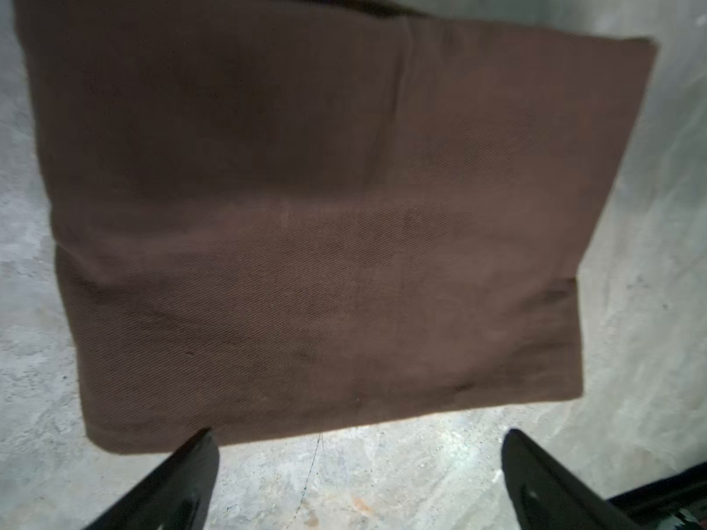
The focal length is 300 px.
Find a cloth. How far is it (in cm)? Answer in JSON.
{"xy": [328, 183], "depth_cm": 15.9}
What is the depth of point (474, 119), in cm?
16.0
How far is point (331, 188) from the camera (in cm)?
16.0
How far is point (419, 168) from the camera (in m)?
0.164
